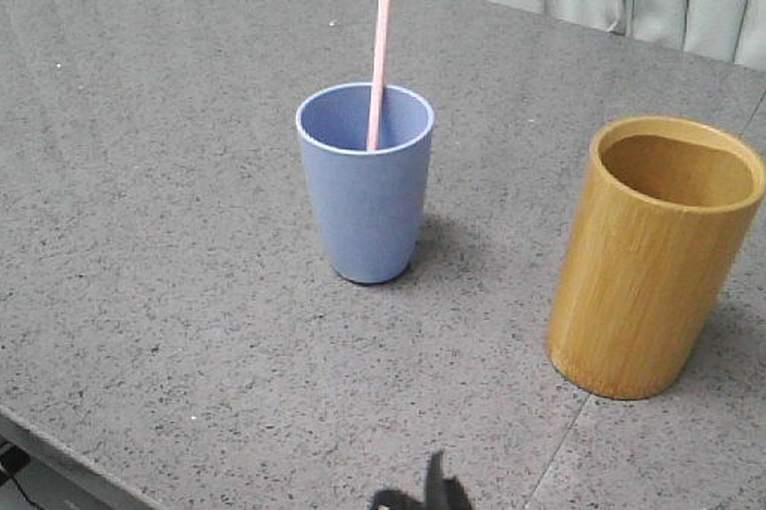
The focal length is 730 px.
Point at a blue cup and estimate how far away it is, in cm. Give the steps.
Position in the image: (367, 193)
Endpoints: (365, 83), (365, 283)
Size in the image = 283 - 83 = 200 px
True size ≈ 12.1 cm
Depth = focal length · true size / size in the image = 730 · 12.1 / 200 = 44.2 cm
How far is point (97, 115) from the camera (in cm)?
61.9
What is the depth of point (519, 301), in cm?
47.1
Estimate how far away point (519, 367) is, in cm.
43.3
